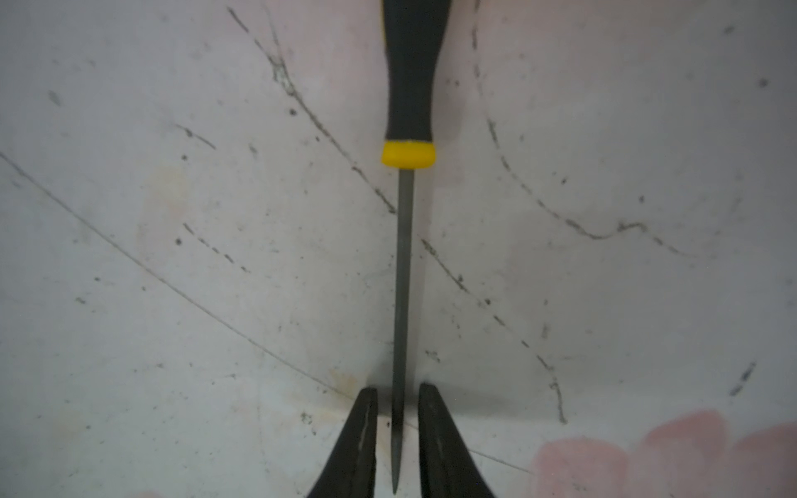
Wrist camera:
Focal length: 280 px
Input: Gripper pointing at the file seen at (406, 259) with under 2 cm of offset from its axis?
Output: No.
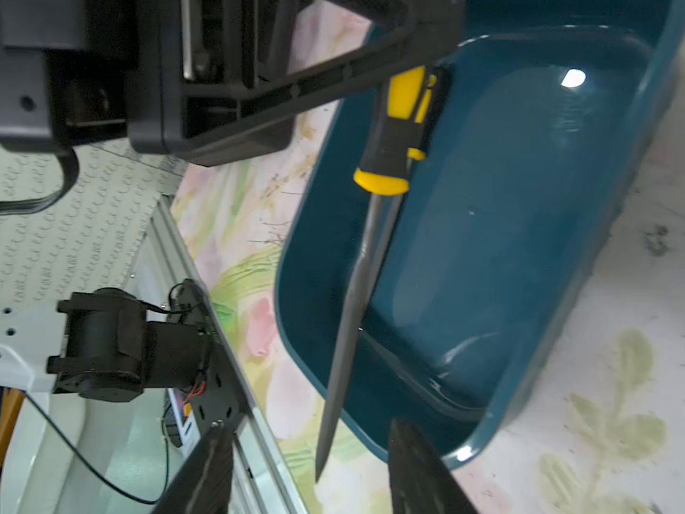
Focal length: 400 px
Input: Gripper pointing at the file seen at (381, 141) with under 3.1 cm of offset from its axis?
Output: No.
